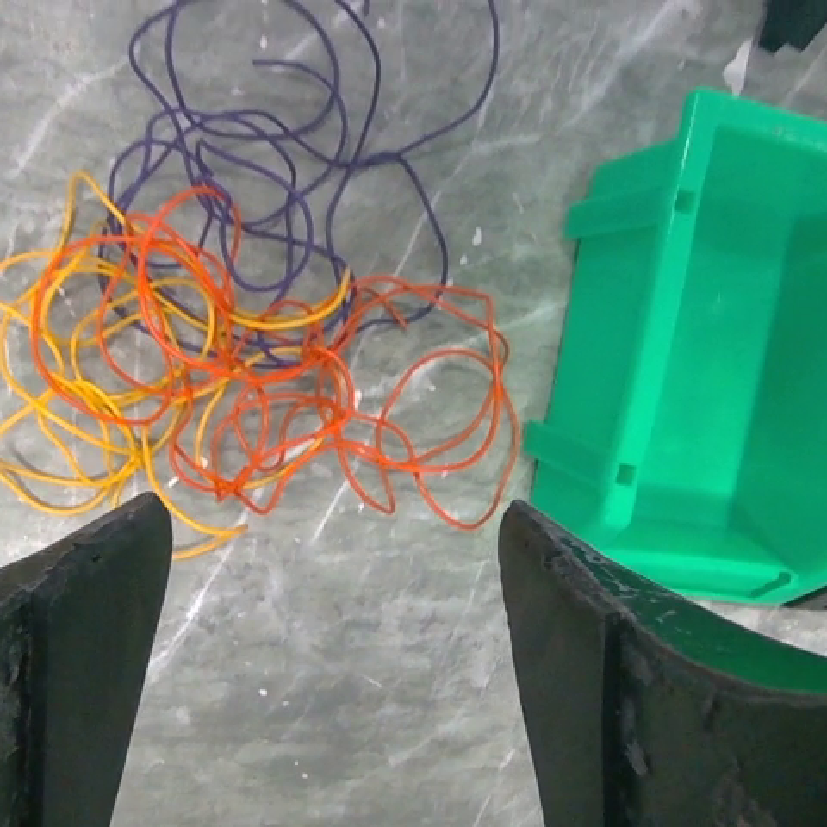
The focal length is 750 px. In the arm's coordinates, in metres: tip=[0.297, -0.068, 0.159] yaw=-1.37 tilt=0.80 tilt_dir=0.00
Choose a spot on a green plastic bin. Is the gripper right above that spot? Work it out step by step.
Green plastic bin: pixel (774, 233)
Spot straight below the gripper: (271, 419)
Error right in the image ≈ 0.215 m
Error up in the image ≈ 0.081 m
Image right, in the arm's axes = (cos(yaw), sin(yaw)) = (cos(-1.37), sin(-1.37)) = (0.199, -0.980)
Image up, in the arm's axes = (-sin(yaw), cos(yaw)) = (0.980, 0.199)
Move = error right × image right + error up × image up = 0.215 × (0.199, -0.980) + 0.081 × (0.980, 0.199) = (0.122, -0.195) m
Target = tip + move = (0.297, -0.068) + (0.122, -0.195) = (0.419, -0.263) m
Length of the move = √(0.122² + (-0.195)²) = 0.230 m
Lined up (within 0.02 m)? 0.230 ≥ 0.02, so no
